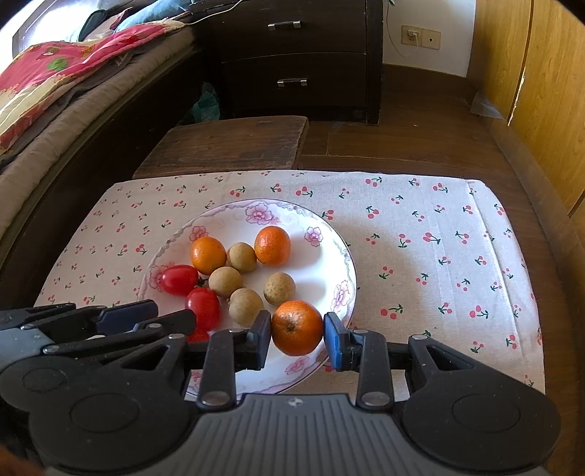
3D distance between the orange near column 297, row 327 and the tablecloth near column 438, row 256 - 17.1 cm
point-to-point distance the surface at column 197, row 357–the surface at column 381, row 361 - 6.0 cm
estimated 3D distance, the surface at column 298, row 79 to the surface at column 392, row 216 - 68.0 cm
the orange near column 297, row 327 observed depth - 13.3 cm
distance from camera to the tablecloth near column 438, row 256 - 23.3 cm
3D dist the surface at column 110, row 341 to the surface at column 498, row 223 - 35.0 cm
